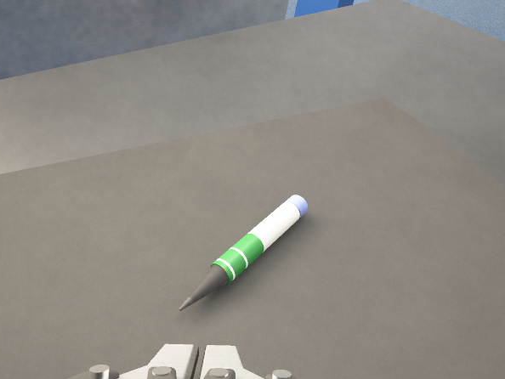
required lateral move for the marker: right
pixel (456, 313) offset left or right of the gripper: right: 113 mm
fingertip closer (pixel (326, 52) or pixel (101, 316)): pixel (101, 316)
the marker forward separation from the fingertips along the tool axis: 61 mm
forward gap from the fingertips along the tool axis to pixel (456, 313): 61 mm
